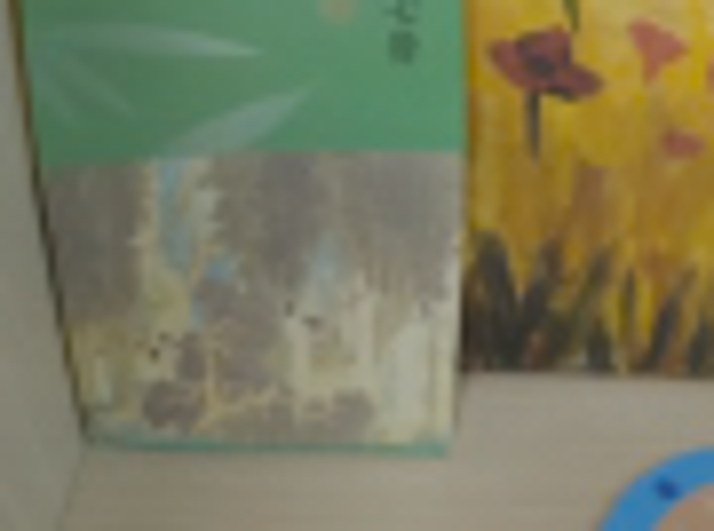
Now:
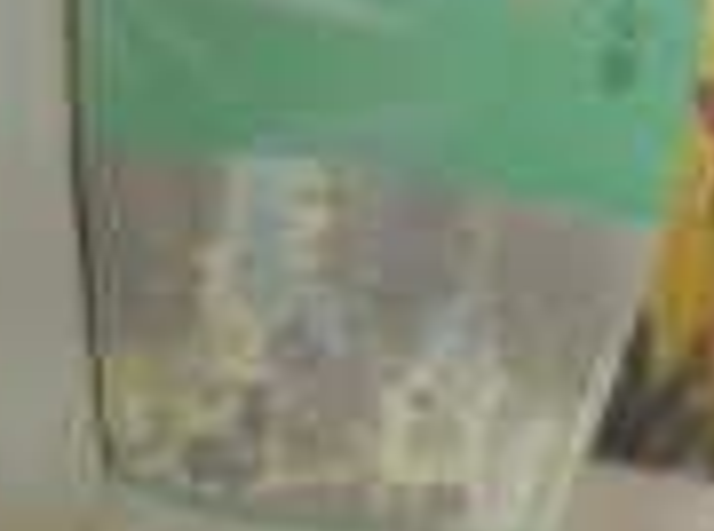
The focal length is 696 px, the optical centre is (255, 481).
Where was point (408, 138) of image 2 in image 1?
[264, 128]
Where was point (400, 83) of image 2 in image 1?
[251, 90]
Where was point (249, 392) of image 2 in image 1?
[184, 341]
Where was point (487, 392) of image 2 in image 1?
[363, 307]
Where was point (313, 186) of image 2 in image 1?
[204, 174]
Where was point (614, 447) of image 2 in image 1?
[499, 356]
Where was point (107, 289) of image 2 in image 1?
[69, 279]
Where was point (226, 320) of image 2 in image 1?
[158, 287]
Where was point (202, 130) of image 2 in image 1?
[122, 149]
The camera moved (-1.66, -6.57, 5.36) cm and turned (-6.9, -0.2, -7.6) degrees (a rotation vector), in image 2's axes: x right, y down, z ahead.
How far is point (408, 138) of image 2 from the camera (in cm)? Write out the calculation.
In image 1: (264, 128)
Lens distortion: too large to triangulate
Depth by eye ≈ 15.9 cm
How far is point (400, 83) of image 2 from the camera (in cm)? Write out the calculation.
In image 1: (251, 90)
Lens distortion: too large to triangulate
Depth by eye ≈ 15.0 cm
